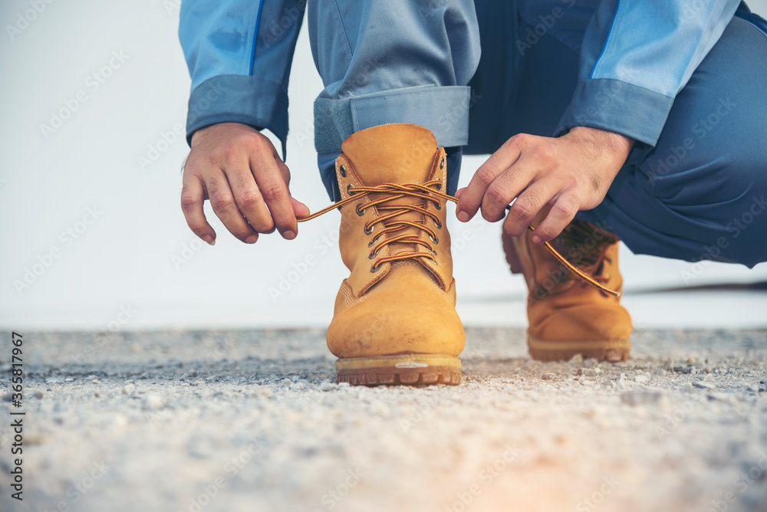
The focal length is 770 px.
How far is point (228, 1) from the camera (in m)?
0.743
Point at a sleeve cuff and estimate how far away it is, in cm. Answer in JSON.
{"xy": [617, 109], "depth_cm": 66.3}
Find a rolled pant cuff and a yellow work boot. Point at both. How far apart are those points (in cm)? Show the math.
Rolled pant cuff: at (391, 111), depth ≈ 65.3 cm
Yellow work boot: at (394, 262), depth ≈ 65.1 cm
Difference across the image ≈ 12.9 cm
Depth difference = 65.3 - 65.1 = 0.2 cm
Distance = √(difference across the image² + depth difference²) = √(12.9² + 0.2²) = 12.9 cm
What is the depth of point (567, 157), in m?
0.626
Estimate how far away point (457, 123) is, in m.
0.685
